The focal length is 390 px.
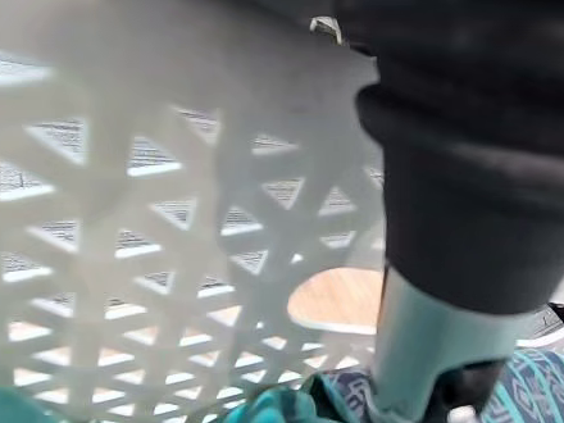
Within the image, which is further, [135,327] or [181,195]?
[135,327]

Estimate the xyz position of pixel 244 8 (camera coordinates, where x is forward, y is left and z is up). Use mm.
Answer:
(72, 6, 36)

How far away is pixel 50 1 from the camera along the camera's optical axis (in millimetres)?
70

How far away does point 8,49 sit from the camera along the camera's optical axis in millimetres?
76

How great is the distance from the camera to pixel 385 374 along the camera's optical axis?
0.08 meters

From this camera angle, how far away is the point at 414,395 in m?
0.07

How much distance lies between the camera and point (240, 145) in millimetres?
91

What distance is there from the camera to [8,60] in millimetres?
77

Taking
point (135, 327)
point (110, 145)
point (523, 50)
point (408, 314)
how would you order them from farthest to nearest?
point (135, 327), point (110, 145), point (408, 314), point (523, 50)

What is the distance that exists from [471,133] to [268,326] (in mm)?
108

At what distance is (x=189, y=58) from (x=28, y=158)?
4.1 centimetres

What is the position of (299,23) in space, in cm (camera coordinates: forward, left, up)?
(7.3, -0.3, 3.5)

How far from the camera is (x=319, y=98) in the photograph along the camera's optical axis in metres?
0.08

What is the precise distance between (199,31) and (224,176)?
32 millimetres

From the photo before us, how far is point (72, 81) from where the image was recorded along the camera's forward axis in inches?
3.20

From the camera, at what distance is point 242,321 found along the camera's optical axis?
13.3 cm

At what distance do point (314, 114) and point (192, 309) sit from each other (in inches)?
2.87

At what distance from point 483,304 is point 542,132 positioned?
2.8 cm

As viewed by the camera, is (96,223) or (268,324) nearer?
(96,223)

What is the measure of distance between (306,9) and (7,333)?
0.392 feet

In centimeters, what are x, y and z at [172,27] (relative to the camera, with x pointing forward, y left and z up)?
(7.4, 1.9, 3.3)

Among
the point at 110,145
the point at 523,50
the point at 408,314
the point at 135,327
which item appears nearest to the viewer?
the point at 523,50

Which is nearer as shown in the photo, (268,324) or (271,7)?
(271,7)
